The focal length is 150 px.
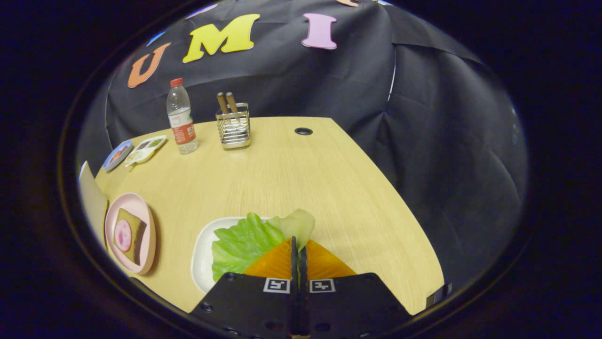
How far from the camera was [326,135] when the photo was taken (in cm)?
46.3

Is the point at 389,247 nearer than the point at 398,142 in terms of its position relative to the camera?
Yes

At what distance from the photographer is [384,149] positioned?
2.383ft

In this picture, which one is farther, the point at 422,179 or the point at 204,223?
the point at 422,179

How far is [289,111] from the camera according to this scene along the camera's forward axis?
0.667 meters

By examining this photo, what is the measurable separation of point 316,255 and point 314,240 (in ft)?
0.295

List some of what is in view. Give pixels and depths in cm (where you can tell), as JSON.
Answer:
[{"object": "white tray", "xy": [201, 256], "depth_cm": 13.4}, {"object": "round pink slice", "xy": [123, 235]}, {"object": "wire holder", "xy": [233, 127]}, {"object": "table", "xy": [291, 174], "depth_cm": 30.1}, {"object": "leafy greens", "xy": [244, 242], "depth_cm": 15.3}, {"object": "water bottle", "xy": [181, 117]}]

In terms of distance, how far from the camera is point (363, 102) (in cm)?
65.9

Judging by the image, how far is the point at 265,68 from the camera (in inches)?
19.11

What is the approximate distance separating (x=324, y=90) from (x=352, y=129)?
28.4 cm

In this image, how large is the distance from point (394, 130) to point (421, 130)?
165 mm

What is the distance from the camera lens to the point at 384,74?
20.85 inches

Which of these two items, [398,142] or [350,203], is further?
[398,142]

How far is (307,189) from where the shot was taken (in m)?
0.272

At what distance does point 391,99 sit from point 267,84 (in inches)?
24.04

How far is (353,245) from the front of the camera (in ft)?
0.607

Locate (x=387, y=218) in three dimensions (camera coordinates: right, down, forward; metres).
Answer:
(0.144, 0.090, 0.225)

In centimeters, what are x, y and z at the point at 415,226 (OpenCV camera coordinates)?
(20.2, 11.3, 20.5)
